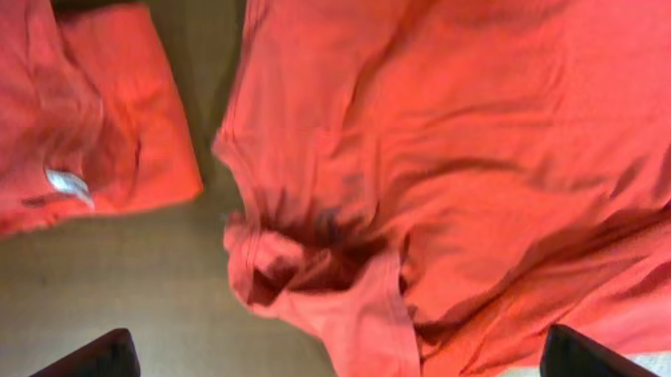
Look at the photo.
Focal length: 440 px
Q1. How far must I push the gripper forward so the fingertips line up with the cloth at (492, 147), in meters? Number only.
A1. 0.326

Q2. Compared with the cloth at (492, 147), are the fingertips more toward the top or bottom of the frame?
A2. bottom

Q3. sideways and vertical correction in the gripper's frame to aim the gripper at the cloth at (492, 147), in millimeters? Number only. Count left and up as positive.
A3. -144, -69

